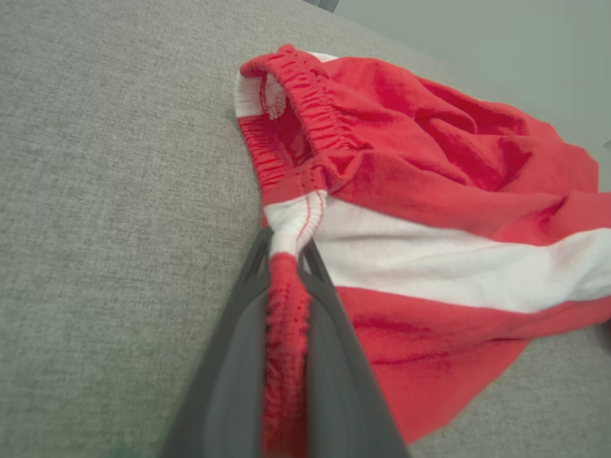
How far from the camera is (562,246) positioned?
146mm

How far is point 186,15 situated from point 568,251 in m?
0.240

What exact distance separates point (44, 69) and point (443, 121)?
0.218 meters

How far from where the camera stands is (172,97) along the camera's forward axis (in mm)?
139

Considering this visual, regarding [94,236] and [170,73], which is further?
[170,73]

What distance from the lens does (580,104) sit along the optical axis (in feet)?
2.793

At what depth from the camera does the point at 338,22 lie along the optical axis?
286 mm

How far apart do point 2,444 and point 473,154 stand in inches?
9.13

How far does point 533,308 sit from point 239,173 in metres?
0.131

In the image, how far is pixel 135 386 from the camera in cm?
8.5

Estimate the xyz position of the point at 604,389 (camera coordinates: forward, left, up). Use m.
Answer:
(0.172, -0.158, -0.085)

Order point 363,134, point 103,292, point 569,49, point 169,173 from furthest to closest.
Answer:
point 569,49, point 363,134, point 169,173, point 103,292

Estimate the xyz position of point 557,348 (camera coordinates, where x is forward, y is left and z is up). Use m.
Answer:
(0.169, -0.129, -0.061)

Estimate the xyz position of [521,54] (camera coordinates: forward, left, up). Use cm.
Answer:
(72.0, -48.7, 39.5)

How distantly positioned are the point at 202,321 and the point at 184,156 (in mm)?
68

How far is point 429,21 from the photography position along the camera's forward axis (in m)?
0.640

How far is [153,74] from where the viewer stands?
0.142 m

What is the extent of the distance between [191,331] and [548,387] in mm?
166

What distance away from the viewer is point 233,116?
0.150 metres

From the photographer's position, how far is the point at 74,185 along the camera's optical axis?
0.101m

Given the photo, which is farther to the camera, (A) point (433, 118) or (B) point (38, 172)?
(A) point (433, 118)

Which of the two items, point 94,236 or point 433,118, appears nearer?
point 94,236

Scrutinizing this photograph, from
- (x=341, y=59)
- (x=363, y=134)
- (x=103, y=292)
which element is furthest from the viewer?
(x=341, y=59)
